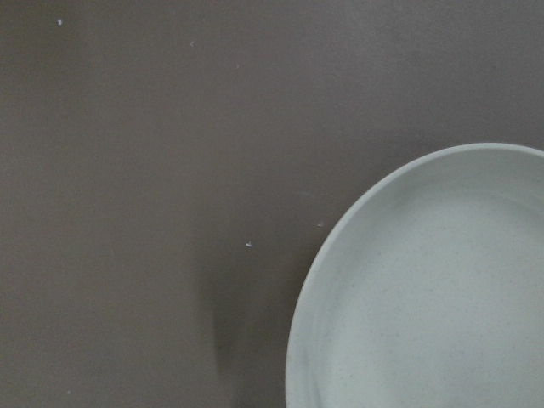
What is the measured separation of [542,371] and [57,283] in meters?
0.236

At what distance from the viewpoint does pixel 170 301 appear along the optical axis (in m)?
0.175

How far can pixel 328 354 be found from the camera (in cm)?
17.9

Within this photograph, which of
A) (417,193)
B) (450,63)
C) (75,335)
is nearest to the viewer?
(75,335)

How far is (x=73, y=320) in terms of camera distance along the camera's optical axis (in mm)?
167

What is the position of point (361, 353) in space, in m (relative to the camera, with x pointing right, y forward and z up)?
(0.042, 0.185, -0.069)

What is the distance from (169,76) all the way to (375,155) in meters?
0.108

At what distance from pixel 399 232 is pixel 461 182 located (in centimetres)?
4.0

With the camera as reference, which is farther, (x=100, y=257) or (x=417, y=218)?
(x=417, y=218)

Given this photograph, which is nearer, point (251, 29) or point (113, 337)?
point (113, 337)

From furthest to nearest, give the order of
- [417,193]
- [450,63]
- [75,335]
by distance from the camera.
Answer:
[450,63], [417,193], [75,335]

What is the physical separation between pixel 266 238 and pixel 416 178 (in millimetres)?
75

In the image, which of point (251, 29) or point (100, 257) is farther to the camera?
point (251, 29)

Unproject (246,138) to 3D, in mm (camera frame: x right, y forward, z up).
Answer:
(-12, 190, 33)

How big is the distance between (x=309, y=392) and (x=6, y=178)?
0.159 meters

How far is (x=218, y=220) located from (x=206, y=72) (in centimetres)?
7.2

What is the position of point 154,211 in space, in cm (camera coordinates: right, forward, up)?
(-5.3, 17.9, -0.2)

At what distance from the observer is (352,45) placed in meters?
0.206

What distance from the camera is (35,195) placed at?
0.560 feet

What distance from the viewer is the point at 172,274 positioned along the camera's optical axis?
6.95 inches

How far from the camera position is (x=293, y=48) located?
20.0cm

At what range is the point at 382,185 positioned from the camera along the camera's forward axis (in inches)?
6.72

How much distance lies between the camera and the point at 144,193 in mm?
179
